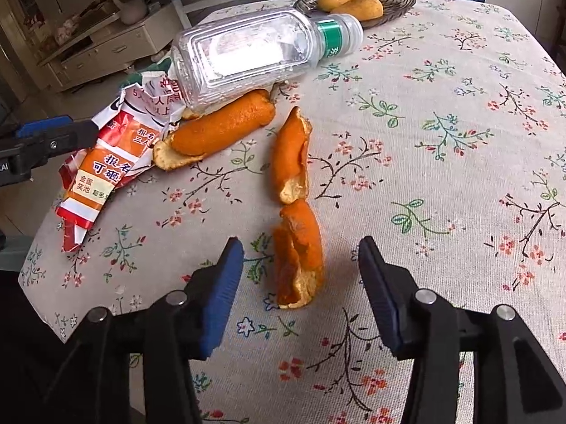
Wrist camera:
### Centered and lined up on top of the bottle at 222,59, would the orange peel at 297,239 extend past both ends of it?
no

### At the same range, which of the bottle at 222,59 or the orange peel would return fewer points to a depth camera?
the orange peel

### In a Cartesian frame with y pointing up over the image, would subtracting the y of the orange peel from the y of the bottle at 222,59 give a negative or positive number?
positive

